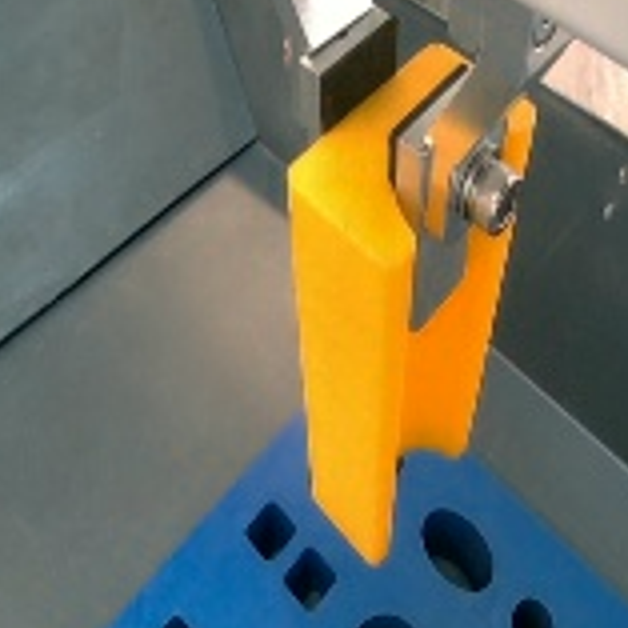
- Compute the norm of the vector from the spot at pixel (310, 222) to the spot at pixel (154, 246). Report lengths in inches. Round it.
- 18in.
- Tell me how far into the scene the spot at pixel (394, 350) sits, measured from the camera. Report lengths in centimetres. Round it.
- 13cm.
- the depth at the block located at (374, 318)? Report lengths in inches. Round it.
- 5in.
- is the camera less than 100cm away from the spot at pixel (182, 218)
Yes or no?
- Yes.
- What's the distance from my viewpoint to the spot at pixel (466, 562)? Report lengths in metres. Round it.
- 0.38m.
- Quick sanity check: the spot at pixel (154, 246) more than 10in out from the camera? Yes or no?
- Yes.
